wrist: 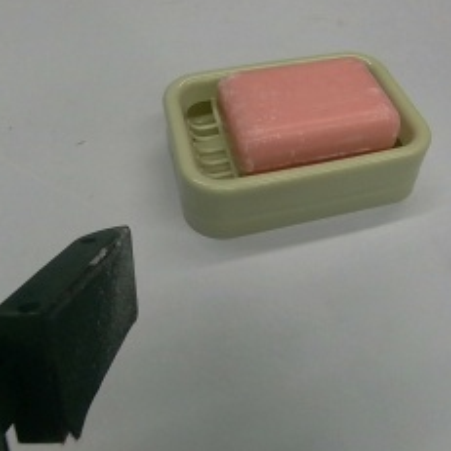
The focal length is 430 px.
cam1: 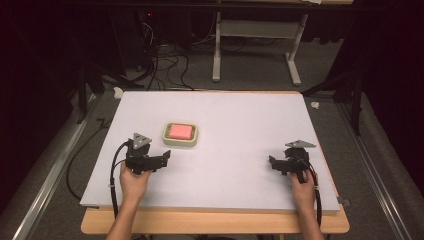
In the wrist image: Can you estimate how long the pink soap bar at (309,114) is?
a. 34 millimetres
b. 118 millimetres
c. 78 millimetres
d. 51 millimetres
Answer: c
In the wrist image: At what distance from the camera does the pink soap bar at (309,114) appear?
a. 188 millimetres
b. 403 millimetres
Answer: a
